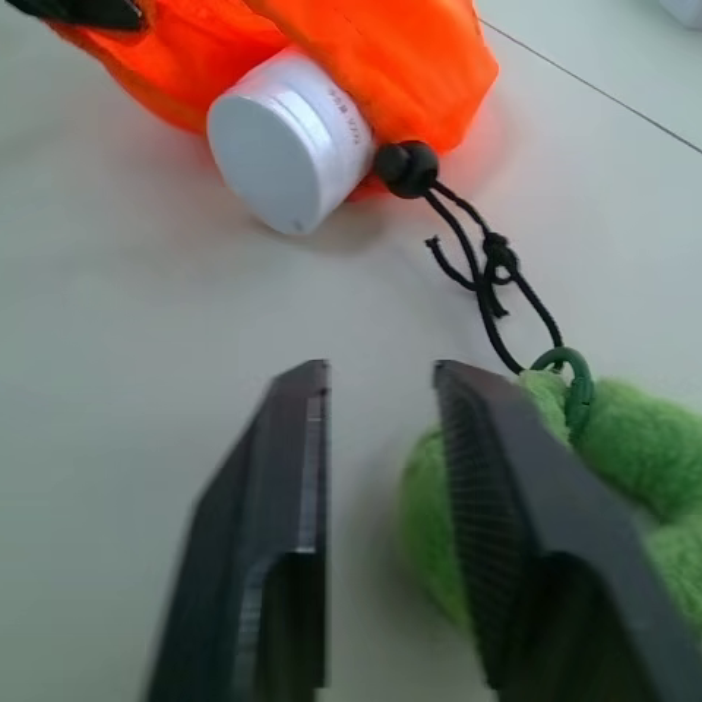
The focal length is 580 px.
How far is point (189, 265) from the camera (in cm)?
16.3
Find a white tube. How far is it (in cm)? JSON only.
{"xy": [291, 138], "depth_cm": 15.4}
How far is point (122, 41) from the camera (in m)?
0.163
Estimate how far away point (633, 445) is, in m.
0.124
